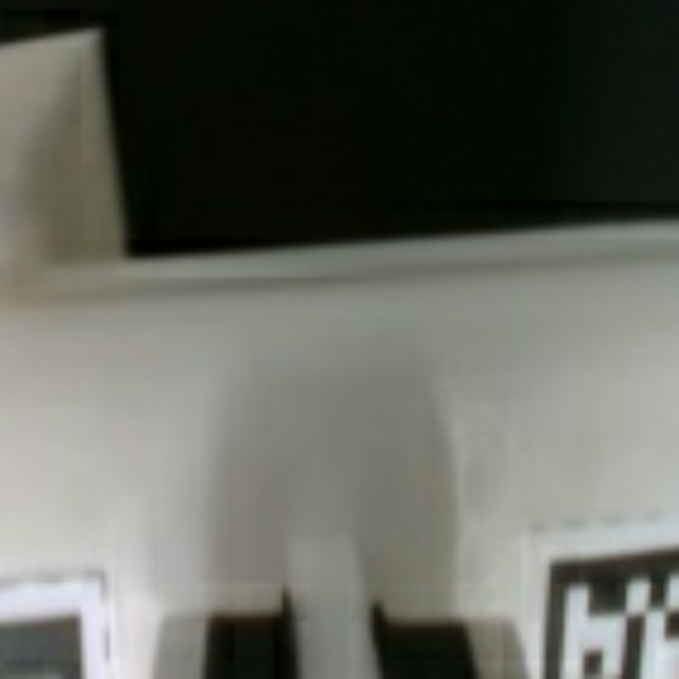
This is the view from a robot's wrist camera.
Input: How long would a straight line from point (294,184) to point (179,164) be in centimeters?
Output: 2.0 centimetres
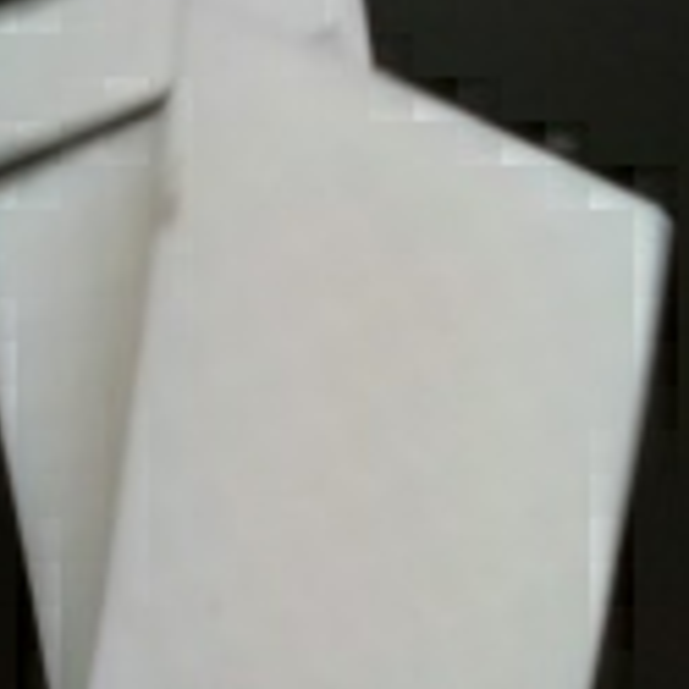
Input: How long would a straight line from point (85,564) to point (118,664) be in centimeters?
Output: 2.9 centimetres
